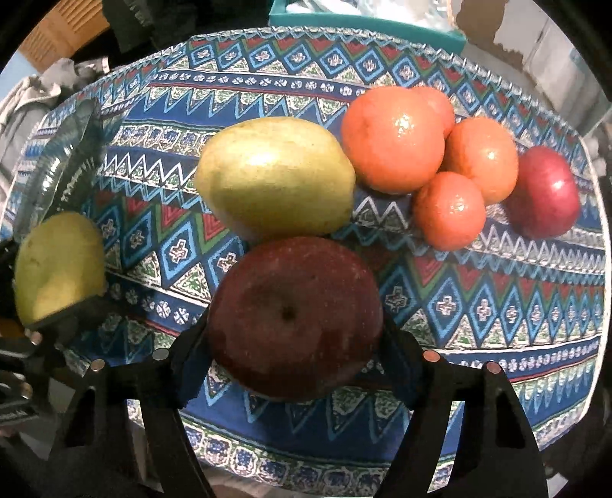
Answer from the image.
<question>depth from camera for the spot at pixel (243, 413)
Answer in a sentence.</question>
<answer>The depth is 0.110 m.</answer>
<question>depth from camera for the spot at pixel (409, 398)
Answer in a sentence.</question>
<answer>The depth is 0.060 m.</answer>
<question>depth from camera for the spot at pixel (119, 360)
Answer in a sentence.</question>
<answer>The depth is 0.121 m.</answer>
<question>depth from camera for the spot at pixel (275, 251)
Answer in a sentence.</question>
<answer>The depth is 0.088 m.</answer>
<question>depth from camera for the spot at pixel (182, 354)
Answer in a sentence.</question>
<answer>The depth is 0.072 m.</answer>
<question>depth from camera for the spot at pixel (350, 107)
Answer in a sentence.</question>
<answer>The depth is 0.120 m.</answer>
<question>Estimate the camera's range to the spot at pixel (198, 150). Answer in a sentence.</question>
<answer>The depth is 0.162 m.</answer>
